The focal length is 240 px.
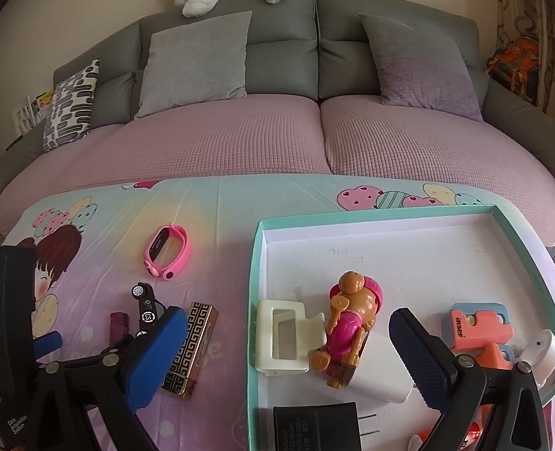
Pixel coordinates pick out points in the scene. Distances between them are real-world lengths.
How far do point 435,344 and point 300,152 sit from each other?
0.400 m

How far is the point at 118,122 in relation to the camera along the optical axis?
2.819 feet

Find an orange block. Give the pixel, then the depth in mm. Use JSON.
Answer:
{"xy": [479, 328], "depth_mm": 129}

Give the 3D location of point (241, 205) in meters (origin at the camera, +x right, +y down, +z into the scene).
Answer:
(-0.044, -0.024, 0.292)

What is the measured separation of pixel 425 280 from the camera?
19.1cm

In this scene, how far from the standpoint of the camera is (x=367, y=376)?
0.398ft

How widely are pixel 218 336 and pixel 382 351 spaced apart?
127 millimetres

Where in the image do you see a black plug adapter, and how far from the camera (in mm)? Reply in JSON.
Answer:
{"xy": [317, 438], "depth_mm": 98}

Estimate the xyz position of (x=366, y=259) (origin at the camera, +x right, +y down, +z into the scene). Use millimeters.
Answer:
(84, 32, 218)

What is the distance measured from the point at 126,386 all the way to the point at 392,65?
0.849 metres

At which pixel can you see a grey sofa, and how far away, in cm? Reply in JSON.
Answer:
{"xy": [313, 45], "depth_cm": 72.6}

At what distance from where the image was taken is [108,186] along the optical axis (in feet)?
1.260

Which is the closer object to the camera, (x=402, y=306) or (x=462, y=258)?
(x=402, y=306)

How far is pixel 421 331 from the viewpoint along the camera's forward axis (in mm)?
77

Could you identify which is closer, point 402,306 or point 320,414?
point 320,414

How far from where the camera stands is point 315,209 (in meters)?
0.277

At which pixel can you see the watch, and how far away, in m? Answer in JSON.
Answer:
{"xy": [167, 253], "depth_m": 0.248}

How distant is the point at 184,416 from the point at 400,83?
840 millimetres

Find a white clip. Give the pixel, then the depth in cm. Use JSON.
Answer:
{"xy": [281, 338], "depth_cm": 15.0}

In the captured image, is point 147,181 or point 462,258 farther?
point 147,181

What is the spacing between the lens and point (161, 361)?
7.8 centimetres

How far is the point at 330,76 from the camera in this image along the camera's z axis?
2.423 ft

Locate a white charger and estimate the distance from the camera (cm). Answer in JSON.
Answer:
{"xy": [381, 377], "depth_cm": 11.9}
